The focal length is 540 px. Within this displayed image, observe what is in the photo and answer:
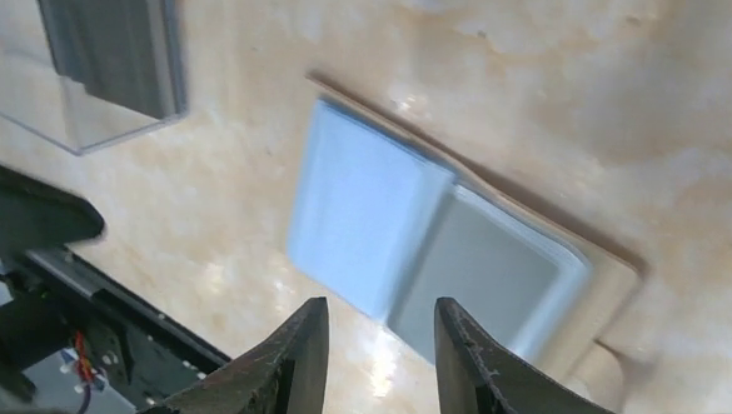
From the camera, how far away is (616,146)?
17.7 cm

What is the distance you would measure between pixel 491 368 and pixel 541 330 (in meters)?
0.131

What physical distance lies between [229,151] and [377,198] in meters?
0.103

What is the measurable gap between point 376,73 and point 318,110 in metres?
0.031

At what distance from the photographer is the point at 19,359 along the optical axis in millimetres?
485

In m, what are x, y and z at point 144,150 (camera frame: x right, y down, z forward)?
(-0.139, -0.035, 0.349)

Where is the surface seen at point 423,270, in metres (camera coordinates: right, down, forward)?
(0.025, 0.028, 0.235)

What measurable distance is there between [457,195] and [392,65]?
2.27 inches

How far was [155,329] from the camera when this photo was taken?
452mm

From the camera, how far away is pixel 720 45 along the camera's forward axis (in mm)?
150

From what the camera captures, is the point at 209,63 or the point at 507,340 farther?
the point at 209,63

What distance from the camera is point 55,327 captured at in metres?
0.508

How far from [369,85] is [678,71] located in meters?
0.116

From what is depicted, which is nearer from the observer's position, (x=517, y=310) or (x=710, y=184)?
(x=710, y=184)

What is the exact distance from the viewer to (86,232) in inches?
6.13

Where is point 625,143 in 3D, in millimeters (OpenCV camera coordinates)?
(86, -21, 175)

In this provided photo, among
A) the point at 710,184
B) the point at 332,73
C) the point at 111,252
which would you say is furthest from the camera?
the point at 111,252

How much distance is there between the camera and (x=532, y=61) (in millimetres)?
184

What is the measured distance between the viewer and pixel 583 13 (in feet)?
0.553

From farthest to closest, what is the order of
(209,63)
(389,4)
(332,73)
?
(209,63)
(332,73)
(389,4)

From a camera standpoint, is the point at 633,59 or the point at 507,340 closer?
the point at 633,59

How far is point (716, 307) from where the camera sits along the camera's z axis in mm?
176

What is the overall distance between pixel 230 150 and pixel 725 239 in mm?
233
